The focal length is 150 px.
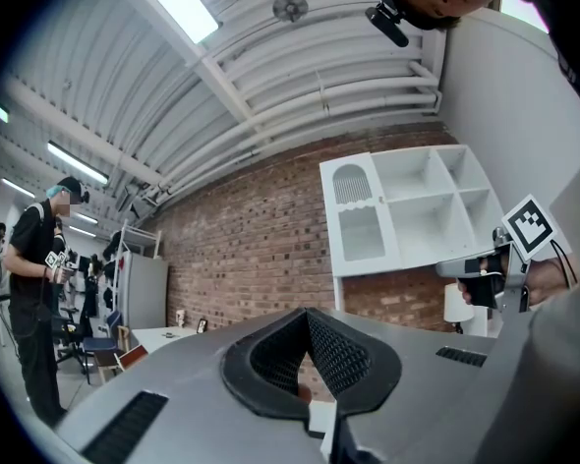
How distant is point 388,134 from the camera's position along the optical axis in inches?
41.91

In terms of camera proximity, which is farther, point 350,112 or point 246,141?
point 246,141

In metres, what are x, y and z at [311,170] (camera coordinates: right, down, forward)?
(0.183, -0.552, 1.269)

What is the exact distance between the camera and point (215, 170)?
5.460ft

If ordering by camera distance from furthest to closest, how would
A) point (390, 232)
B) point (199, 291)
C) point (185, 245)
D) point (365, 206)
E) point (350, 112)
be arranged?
point (185, 245), point (199, 291), point (350, 112), point (365, 206), point (390, 232)

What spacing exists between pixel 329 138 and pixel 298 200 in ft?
2.474

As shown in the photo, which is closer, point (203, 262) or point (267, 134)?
point (267, 134)

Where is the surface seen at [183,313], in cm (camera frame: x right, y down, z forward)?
(-117.5, 87.1, 133.7)

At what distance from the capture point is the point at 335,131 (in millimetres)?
1253

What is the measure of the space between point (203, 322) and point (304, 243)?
1273 millimetres

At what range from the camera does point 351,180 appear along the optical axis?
28.92 inches

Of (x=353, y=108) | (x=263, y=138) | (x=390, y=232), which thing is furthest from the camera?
(x=263, y=138)

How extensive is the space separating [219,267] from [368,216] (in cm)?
134.2

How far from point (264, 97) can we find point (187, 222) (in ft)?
5.983

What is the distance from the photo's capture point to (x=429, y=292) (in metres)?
0.642

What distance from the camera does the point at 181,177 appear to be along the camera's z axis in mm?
2017

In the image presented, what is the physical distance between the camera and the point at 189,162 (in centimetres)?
154.0

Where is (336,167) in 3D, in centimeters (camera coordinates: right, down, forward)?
(26.2, -37.0, 78.7)

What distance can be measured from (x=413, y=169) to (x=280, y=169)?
1151mm

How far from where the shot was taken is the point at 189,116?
1.313m

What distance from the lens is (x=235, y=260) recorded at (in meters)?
1.312

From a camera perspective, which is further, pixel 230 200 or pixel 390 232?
pixel 230 200

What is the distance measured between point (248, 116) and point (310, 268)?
5.140ft
